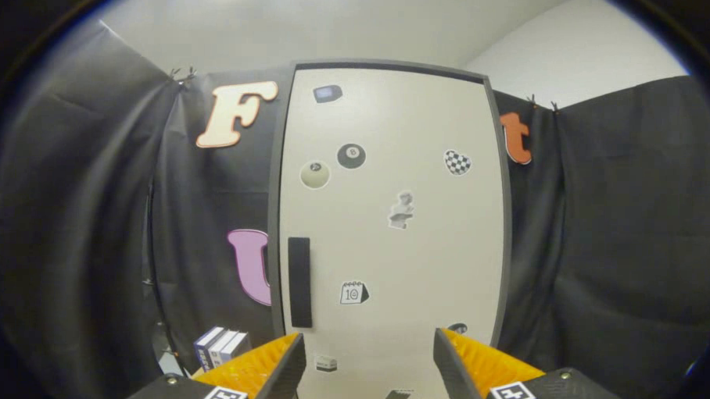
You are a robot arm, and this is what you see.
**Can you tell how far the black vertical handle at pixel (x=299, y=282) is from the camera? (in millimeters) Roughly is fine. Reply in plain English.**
The camera depth at the black vertical handle at pixel (x=299, y=282) is 322 millimeters.

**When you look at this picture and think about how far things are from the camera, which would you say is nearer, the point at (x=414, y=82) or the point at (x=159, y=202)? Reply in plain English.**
Comparing the point at (x=414, y=82) with the point at (x=159, y=202), the nearer to the camera is the point at (x=414, y=82).

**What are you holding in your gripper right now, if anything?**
Nothing; the gripper is open.

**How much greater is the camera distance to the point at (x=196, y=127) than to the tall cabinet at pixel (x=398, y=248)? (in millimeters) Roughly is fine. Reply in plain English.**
Along the optical axis, the point at (x=196, y=127) lies beyond the tall cabinet at pixel (x=398, y=248) by 532 millimeters.

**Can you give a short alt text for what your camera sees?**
Open gripper facing a sticker-covered white door

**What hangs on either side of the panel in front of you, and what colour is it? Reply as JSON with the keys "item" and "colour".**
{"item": "fabric curtains", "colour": "black"}

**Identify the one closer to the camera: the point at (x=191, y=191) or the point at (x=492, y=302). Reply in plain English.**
Of the point at (x=191, y=191) and the point at (x=492, y=302), the lower depth value goes to the point at (x=492, y=302).

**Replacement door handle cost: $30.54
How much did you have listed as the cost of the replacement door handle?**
The replacement door handle is listed at $30.54.

